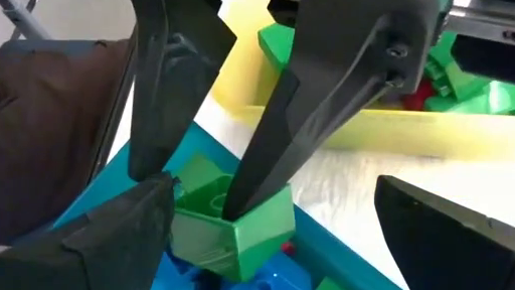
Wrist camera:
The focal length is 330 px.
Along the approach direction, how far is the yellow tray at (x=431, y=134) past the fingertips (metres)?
Around 0.069 m forward.
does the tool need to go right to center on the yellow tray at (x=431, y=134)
yes
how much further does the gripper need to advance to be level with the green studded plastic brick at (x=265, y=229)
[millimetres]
7 mm in the pointing direction.
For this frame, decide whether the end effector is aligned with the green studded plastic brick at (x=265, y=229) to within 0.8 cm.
no
